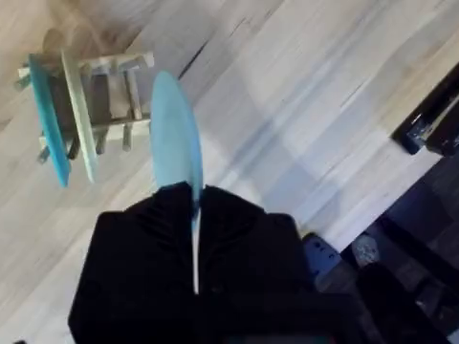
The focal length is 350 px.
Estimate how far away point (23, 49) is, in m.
0.330
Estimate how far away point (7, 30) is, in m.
0.321
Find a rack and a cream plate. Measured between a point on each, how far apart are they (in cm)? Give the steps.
Rack: at (111, 105), depth ≈ 36.5 cm
Cream plate: at (77, 114), depth ≈ 24.5 cm
Offset in the image plane ≈ 2.7 cm
Depth offset = 36.5 - 24.5 = 12.0 cm
Distance = sqrt(offset in the image plane^2 + depth offset^2) = sqrt(2.7^2 + 12.0^2) = 12.3 cm
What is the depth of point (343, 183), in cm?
46.1
